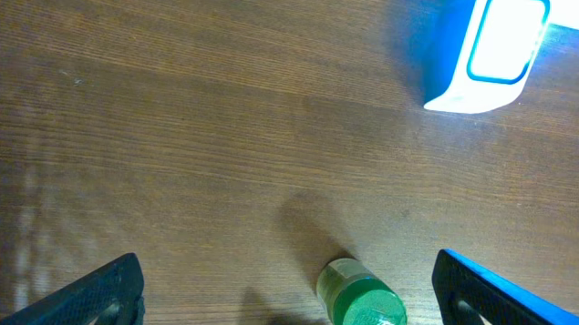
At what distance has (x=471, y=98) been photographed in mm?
321

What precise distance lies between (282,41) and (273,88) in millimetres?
54

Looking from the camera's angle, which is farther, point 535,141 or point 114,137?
point 535,141

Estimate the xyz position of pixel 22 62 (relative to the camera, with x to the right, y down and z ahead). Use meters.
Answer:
(-0.256, -0.096, 0.282)

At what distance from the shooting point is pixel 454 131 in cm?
37.5

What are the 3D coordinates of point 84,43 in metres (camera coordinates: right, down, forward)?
(-0.203, -0.118, 0.291)

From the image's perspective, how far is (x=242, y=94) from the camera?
1.059ft

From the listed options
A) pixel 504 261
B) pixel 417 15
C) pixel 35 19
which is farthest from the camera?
pixel 504 261

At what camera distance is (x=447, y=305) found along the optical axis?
0.087 m

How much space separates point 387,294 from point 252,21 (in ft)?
1.020

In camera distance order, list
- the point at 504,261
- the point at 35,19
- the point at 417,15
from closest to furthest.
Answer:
1. the point at 35,19
2. the point at 417,15
3. the point at 504,261

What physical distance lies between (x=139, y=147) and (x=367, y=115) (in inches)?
10.00

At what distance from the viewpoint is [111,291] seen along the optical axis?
79 millimetres

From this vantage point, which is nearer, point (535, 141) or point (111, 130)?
point (111, 130)

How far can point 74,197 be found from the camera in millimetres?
295

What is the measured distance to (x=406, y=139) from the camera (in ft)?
1.189

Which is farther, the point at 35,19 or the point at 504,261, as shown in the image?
the point at 504,261

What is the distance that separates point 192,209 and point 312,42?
22.8 centimetres

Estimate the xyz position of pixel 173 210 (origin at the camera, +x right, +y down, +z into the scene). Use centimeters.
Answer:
(-12.3, 5.1, 31.3)

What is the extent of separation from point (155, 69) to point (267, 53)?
11.9 centimetres

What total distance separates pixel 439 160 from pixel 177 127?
31.6 cm

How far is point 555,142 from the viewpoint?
407mm

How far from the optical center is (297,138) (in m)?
0.336
